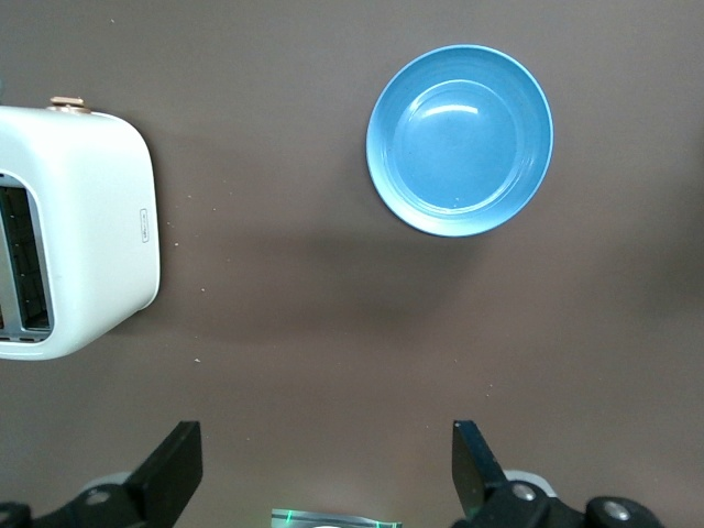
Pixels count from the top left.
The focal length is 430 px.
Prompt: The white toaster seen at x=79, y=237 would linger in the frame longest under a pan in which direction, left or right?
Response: Left.

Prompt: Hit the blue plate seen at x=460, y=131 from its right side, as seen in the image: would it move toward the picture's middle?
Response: Yes.

